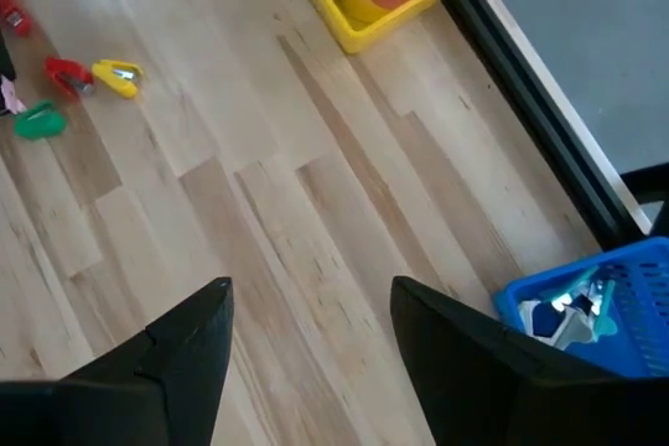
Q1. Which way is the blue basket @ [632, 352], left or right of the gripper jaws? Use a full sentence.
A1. To line up with the blue basket @ [632, 352], the gripper must shift right.

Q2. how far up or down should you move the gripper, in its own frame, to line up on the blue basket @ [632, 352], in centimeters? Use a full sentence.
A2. For the arm to point straight at the blue basket @ [632, 352], its up/down shift in gripper coordinates is 14.4 cm down.

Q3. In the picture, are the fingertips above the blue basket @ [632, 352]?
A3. Yes.

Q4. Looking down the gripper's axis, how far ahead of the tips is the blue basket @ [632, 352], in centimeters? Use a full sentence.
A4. Measured along the approach axis, the fingertips are short of the blue basket @ [632, 352] by 15.6 cm.

